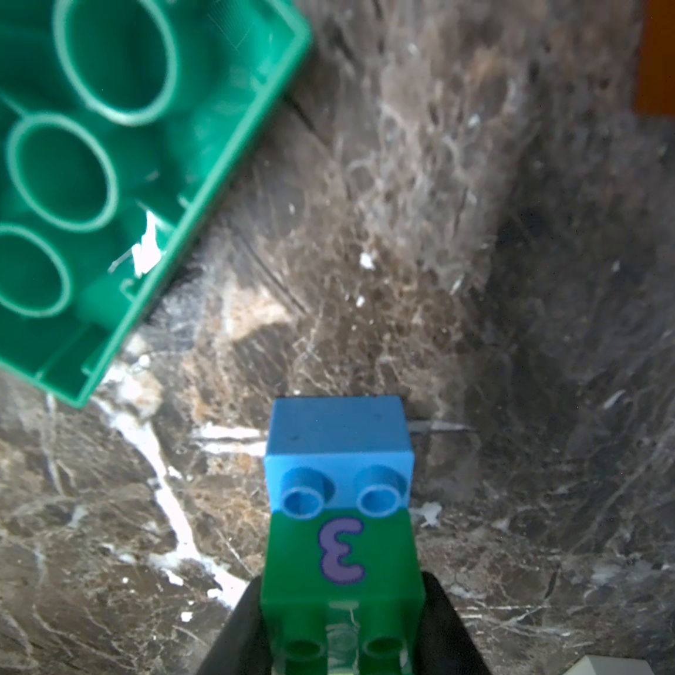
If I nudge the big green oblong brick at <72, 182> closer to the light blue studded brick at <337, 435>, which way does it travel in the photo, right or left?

Right

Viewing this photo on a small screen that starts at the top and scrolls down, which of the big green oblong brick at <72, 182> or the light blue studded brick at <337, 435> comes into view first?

The big green oblong brick

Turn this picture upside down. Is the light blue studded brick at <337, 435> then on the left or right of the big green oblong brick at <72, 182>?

Left

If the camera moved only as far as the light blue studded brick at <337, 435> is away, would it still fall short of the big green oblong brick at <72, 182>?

No

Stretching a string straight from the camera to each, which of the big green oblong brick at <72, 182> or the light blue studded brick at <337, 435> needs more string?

The light blue studded brick

